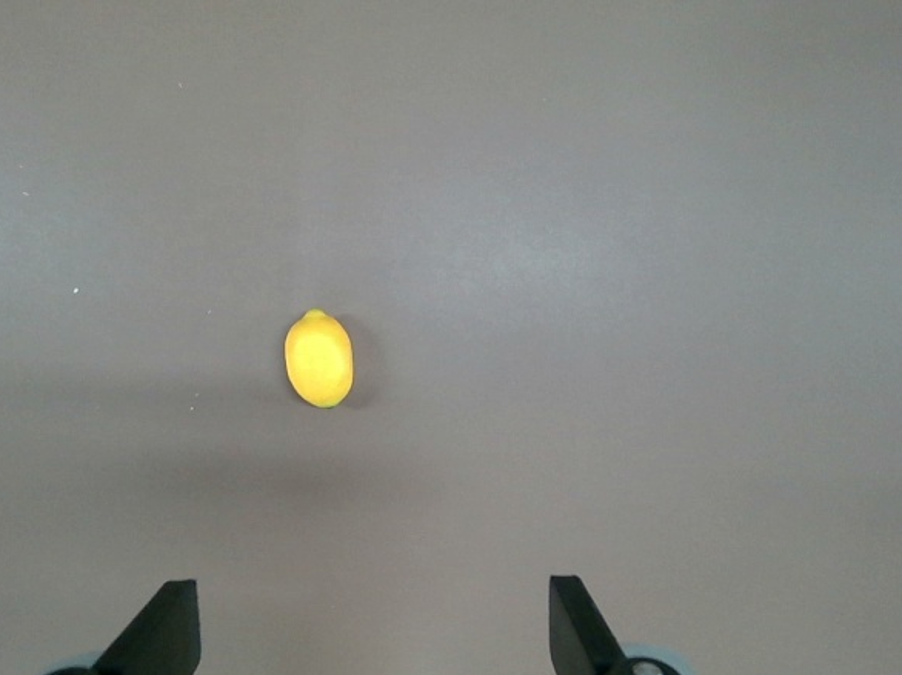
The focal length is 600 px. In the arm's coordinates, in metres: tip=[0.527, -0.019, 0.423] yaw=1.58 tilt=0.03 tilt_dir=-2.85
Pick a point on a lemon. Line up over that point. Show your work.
Lemon: at (319, 345)
Going straight down, the gripper lands at: (401, 394)
Error right in the image: about -0.072 m
Error up in the image: about 0.051 m
Image right, in the arm's axes = (cos(yaw), sin(yaw)) = (cos(1.58), sin(1.58)) = (-0.009, 1.000)
Image up, in the arm's axes = (-sin(yaw), cos(yaw)) = (-1.000, -0.009)
Move = error right * image right + error up * image up = -0.072 * (-0.009, 1.000) + 0.051 * (-1.000, -0.009) = (-0.050, -0.072) m
Target = tip + move = (0.527, -0.019) + (-0.050, -0.072) = (0.477, -0.091) m
Length of the move = sqrt((-0.050)^2 + (-0.072)^2) = 0.088 m
Lined up before the move (within 0.02 m)? 0.088 >= 0.02, so no
